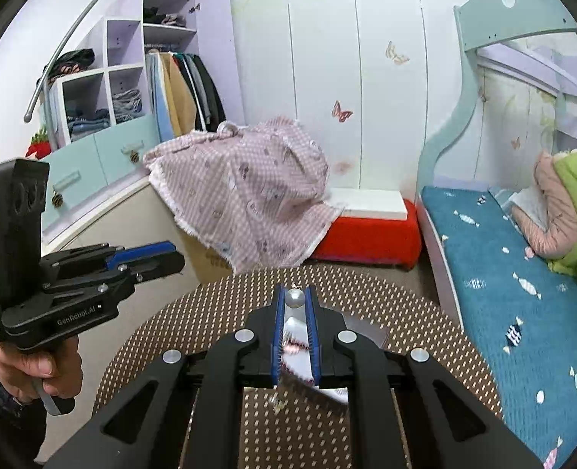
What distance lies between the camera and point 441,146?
1.126 metres

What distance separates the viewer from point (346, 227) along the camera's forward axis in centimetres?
124.4

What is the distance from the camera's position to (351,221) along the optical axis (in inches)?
48.07

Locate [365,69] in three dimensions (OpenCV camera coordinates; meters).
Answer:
(0.433, -0.934, 1.044)

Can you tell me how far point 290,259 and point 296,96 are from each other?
96.0 cm

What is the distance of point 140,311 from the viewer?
2.868 ft

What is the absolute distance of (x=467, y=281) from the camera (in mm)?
650

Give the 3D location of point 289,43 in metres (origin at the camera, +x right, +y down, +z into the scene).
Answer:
(-0.002, -1.133, 1.057)

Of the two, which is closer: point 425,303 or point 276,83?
point 425,303

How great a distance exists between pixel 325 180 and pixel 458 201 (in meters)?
0.805

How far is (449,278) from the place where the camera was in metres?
0.727

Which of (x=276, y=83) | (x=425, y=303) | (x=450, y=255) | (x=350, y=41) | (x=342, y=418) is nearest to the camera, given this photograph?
(x=342, y=418)

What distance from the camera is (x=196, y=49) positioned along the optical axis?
1.091m

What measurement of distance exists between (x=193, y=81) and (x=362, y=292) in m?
1.348

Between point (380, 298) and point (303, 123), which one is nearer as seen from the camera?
point (380, 298)

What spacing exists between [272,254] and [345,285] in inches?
24.51

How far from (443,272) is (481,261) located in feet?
0.586

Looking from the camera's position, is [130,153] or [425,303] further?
[130,153]

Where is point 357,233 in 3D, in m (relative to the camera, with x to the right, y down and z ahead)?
(0.376, -0.005, 1.245)

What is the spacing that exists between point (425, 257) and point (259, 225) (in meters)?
1.119

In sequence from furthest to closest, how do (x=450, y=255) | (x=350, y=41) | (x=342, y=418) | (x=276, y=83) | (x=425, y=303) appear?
(x=276, y=83)
(x=350, y=41)
(x=450, y=255)
(x=425, y=303)
(x=342, y=418)

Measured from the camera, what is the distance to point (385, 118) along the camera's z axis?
3.851ft

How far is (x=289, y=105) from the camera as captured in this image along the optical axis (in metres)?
1.286
